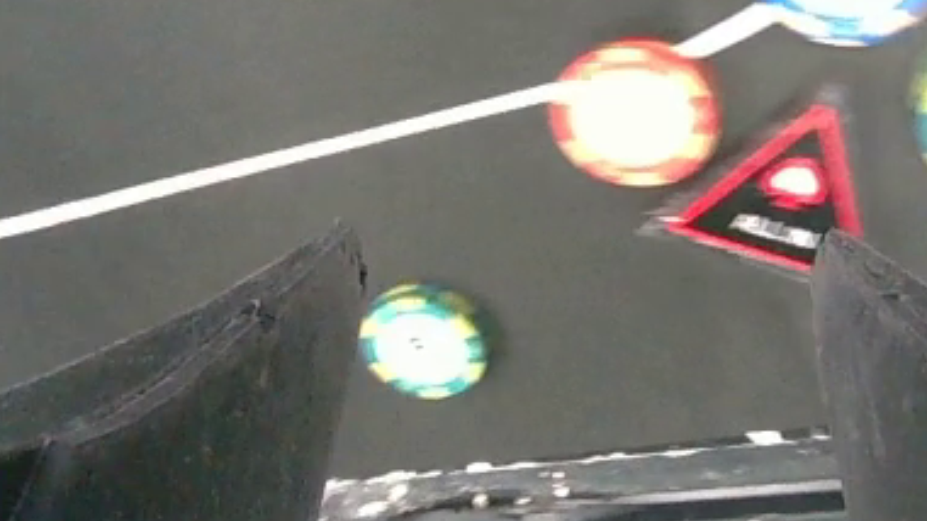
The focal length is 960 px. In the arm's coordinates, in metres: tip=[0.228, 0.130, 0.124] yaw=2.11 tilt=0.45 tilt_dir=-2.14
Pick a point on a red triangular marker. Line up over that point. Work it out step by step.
Red triangular marker: pixel (767, 205)
Going straight down, the gripper lands at: (677, 12)
Error right in the picture ≈ 0.028 m
Error up in the picture ≈ -0.051 m
Picture right, in the arm's axes = (cos(yaw), sin(yaw)) = (cos(2.11), sin(2.11)) = (-0.513, 0.858)
Picture up, in the arm's axes = (-sin(yaw), cos(yaw)) = (-0.858, -0.513)
Move = error right × picture right + error up × picture up = 0.028 × (-0.513, 0.858) + (-0.051) × (-0.858, -0.513) = (0.029, 0.050) m
Goal = tip + move = (0.228, 0.130) + (0.029, 0.050) = (0.257, 0.180) m
Length of the move = √(0.029² + 0.050²) = 0.058 m
Lined up before the move (within 0.02 m)? 0.058 ≥ 0.02, so no
